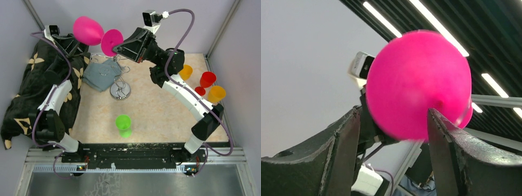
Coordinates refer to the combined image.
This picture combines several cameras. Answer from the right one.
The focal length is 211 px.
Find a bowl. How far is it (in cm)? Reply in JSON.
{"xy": [418, 85], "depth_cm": 14.7}
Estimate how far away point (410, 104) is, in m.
0.15
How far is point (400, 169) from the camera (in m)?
1.01
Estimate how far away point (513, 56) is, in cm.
245.3
